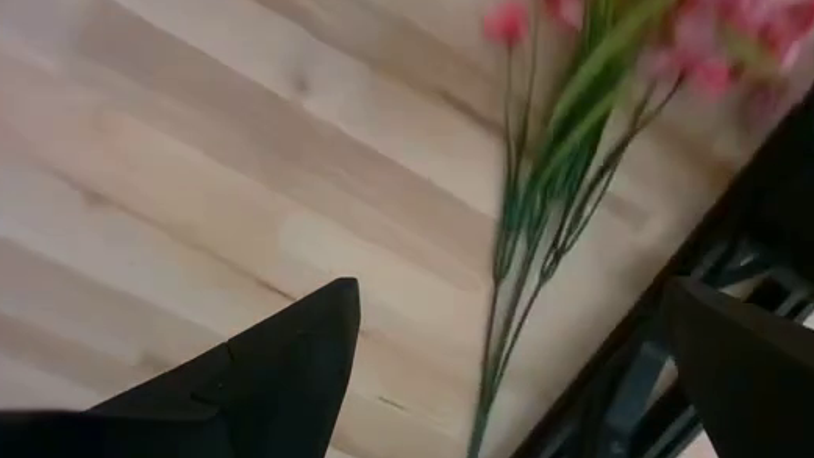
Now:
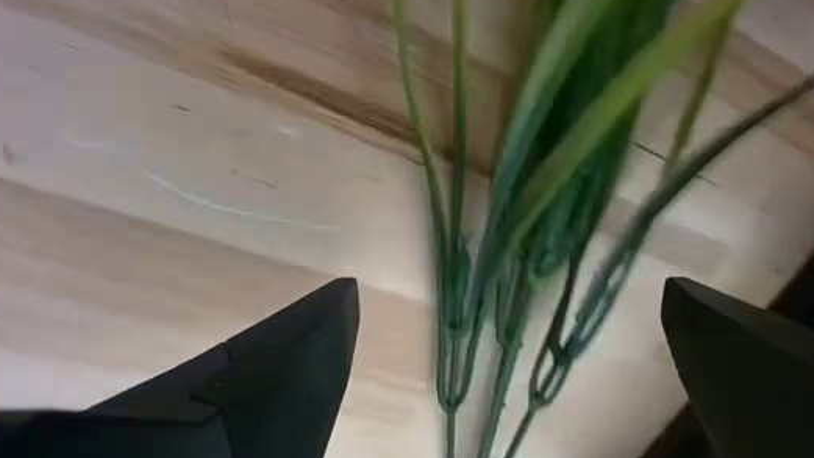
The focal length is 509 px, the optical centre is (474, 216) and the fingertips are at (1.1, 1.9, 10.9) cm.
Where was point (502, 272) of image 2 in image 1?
[535, 201]
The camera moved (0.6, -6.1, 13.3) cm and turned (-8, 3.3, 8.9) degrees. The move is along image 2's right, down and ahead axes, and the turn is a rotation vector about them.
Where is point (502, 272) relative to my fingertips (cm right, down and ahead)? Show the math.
Match in image 1: (535, 201)
Lens distortion: small
With the camera's turn undone = (535, 201) rotated by (8, -3.3, -8.9) degrees = (498, 122)
Disparity in y = 122 - 272 = -150 px
Pixels from centre = 122 - 216 = -94 px
Depth = (focal length * move down - pixels from centre * move ahead) / disparity = (509 * (-6.1) - (-94) * 13.3) / (-150) = (-3104.9 - (-1250.2)) / (-150) = -1854.7 / (-150) = 12.4 cm
Right of the camera = (x - centre x) * depth / focal length = (502 - 474) * 12.4 / 509 = 0.7 cm
Down from the camera = (y - centre y) * depth / focal length = (272 - 216) * 12.4 / 509 = 1.4 cm
Offset = (right, down, depth) - fingertips = (0.7, 1.4, 12.4) - (1.1, 1.9, 10.9) = (-0.4, -0.5, 1.5) cm
Would the fingertips close on that exact spot? maybe
